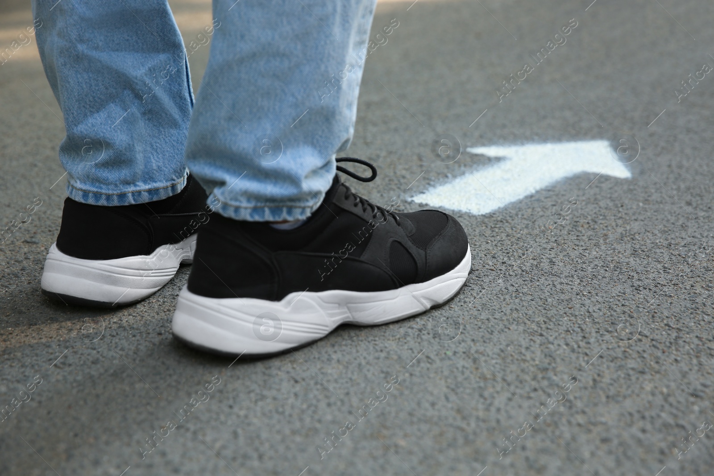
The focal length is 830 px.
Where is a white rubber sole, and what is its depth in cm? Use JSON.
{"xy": [302, 314], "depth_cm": 73.8}
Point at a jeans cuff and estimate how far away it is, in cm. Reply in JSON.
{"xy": [126, 196], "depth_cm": 79.6}
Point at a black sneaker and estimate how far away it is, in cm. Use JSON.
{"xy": [317, 275], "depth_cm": 74.2}
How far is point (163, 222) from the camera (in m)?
0.828
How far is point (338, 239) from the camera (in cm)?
74.9
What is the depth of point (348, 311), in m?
0.770
